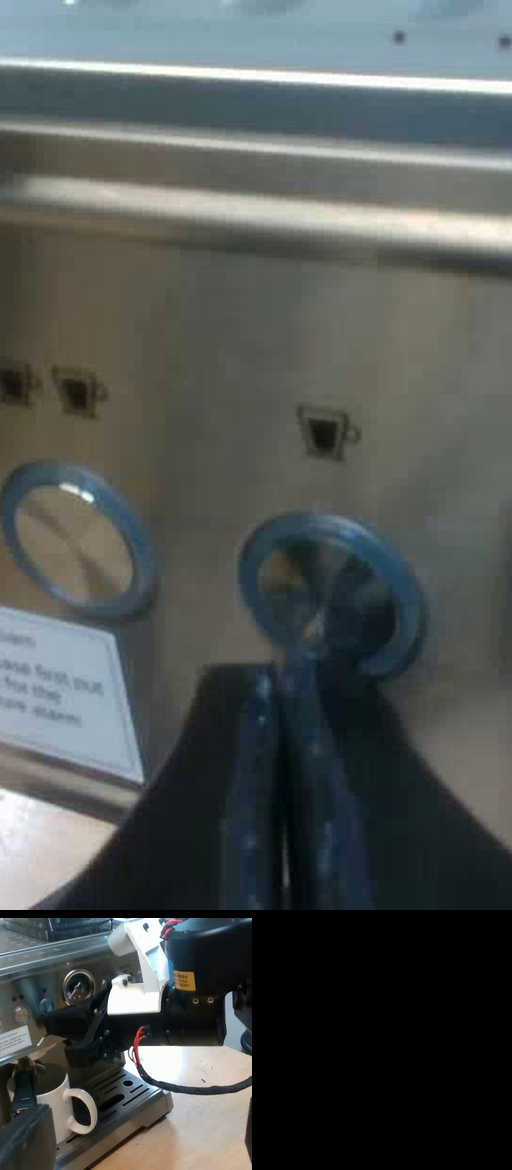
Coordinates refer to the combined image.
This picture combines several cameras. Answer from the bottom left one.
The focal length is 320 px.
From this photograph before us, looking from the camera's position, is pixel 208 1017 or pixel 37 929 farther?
pixel 37 929

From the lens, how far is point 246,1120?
569 mm

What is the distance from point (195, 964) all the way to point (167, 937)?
3.1 cm

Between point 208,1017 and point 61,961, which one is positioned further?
point 61,961

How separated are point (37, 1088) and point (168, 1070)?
0.36 meters

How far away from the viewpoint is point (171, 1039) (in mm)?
284

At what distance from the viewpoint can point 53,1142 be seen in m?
0.12

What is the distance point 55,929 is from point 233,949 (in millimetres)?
248

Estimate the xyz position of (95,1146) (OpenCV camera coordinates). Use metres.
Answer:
(-0.045, 0.150, 0.468)

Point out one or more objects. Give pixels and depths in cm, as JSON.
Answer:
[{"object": "pressure gauge", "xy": [79, 986], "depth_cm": 37.6}, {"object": "white mug", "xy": [55, 1101], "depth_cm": 42.8}, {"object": "table", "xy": [215, 1101], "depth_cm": 61.4}, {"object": "espresso machine", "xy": [15, 970], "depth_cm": 31.7}]

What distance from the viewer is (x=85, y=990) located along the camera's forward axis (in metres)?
0.38

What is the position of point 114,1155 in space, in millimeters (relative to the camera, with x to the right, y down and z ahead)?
(-19, 179, 512)

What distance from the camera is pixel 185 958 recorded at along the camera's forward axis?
237 mm

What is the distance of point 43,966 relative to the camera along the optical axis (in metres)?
0.34

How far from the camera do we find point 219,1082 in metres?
0.67

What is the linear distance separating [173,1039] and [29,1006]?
15.7 cm

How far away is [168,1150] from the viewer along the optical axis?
0.52 metres
